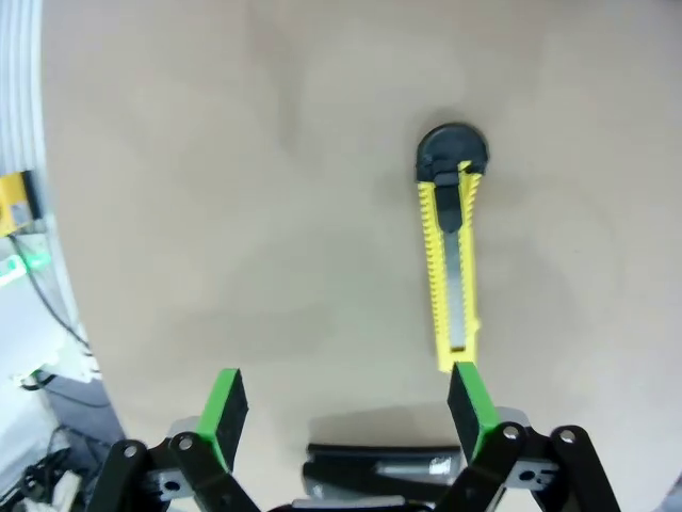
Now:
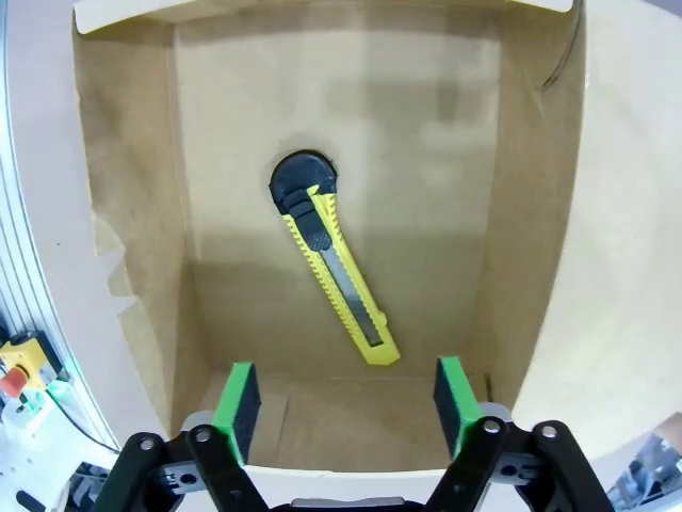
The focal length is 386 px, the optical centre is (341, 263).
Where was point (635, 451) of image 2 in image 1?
out of view
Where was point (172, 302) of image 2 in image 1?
out of view
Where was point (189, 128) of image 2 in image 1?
out of view
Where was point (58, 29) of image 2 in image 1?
out of view
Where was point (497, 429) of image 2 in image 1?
on the gripper
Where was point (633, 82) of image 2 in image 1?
out of view
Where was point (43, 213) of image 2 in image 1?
out of view
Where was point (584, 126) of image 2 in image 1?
out of view
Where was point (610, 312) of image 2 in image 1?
out of view
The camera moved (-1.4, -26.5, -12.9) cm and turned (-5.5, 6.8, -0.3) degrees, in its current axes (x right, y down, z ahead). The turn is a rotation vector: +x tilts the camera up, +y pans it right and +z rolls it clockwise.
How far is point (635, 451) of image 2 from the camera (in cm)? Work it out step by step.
In image 1: out of view, so can't triangulate
Depth by eye ≈ 31.4 cm
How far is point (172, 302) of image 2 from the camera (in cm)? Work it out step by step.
In image 1: out of view, so can't triangulate
Depth by eye ≈ 20.4 cm
